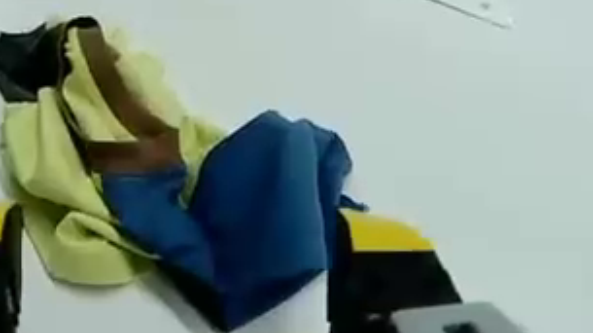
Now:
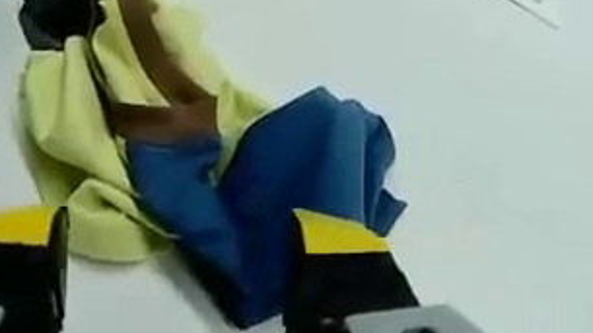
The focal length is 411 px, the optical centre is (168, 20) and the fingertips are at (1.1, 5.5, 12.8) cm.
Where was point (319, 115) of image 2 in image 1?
[271, 136]
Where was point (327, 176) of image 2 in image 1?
[283, 189]
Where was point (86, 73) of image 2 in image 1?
[59, 119]
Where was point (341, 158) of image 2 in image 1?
[294, 173]
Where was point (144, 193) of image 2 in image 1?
[122, 220]
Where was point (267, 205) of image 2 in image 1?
[235, 218]
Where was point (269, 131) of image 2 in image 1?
[226, 155]
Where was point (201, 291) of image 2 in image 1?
[187, 304]
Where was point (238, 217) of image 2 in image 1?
[211, 232]
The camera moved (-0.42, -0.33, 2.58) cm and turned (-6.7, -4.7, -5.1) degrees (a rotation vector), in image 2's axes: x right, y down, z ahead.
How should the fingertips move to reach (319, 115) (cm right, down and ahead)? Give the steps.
Same point in image 1: (271, 136)
Lens distortion: too large to triangulate
Depth by eye ~ 18.1 cm
Right of the camera ~ 7.1 cm
Down from the camera ~ 4.5 cm
From the fingertips = (right, down, depth) - fingertips = (7.1, 4.5, 18.1) - (1.1, 5.5, 12.8) = (6.0, -1.0, 5.3) cm
Between the fingers? no
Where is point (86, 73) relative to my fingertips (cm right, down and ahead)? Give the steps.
Same point in image 1: (59, 119)
Lens distortion: too large to triangulate
Depth by eye ~ 24.3 cm
Right of the camera = (x - centre x) * depth / focal length = (86 - 168) * 24.3 / 411 = -4.8 cm
Down from the camera = (y - centre y) * depth / focal length = (73 - 20) * 24.3 / 411 = 3.1 cm
From the fingertips = (right, down, depth) - fingertips = (-4.8, 3.1, 24.3) - (1.1, 5.5, 12.8) = (-5.9, -2.4, 11.5) cm
Between the fingers? no
